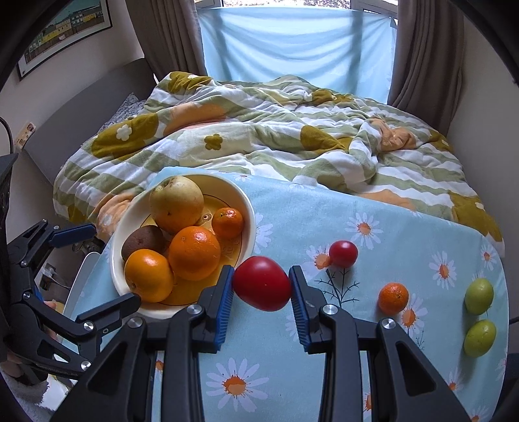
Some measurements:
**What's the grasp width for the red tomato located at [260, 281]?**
~3 centimeters

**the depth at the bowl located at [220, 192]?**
~27 centimeters

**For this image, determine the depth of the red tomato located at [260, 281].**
~10 centimeters

